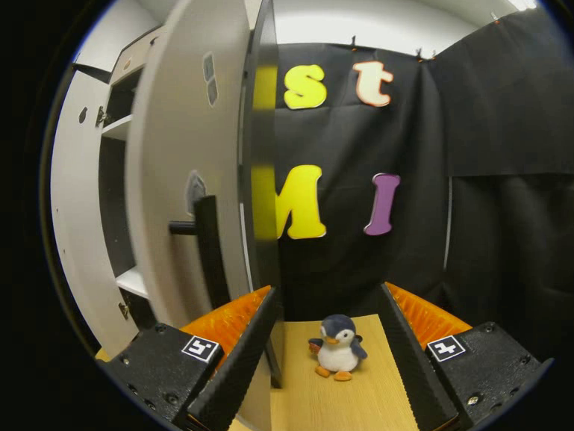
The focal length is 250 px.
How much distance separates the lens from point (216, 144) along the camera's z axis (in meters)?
0.287

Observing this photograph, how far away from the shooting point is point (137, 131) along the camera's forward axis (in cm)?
14.4

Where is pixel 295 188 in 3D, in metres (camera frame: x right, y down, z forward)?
(0.032, -0.121, 0.956)

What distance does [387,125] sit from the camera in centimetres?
96.6

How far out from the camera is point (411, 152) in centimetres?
98.0

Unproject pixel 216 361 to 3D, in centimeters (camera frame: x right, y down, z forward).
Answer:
(-2.9, 6.2, 7.5)

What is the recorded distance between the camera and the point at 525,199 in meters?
0.545

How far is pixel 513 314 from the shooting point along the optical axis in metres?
0.549

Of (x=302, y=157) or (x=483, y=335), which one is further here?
(x=302, y=157)

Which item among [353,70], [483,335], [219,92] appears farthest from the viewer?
[353,70]

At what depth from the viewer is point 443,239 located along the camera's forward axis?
0.996 m

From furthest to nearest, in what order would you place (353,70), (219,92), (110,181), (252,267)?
(353,70), (110,181), (252,267), (219,92)

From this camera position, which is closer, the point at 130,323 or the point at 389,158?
the point at 130,323

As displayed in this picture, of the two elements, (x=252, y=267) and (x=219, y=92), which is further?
(x=252, y=267)

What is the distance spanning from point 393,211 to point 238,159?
2.718 feet

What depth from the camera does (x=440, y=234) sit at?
996 mm

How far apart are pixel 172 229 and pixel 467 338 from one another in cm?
21.1

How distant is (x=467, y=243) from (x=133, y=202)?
3.727ft

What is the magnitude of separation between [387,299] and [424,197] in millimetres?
1043

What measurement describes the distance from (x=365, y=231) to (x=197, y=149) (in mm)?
882

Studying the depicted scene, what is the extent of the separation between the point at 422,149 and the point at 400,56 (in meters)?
0.604

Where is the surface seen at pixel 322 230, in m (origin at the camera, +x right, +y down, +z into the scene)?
(0.141, 0.067, 0.978)

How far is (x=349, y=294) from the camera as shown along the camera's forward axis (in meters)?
1.030
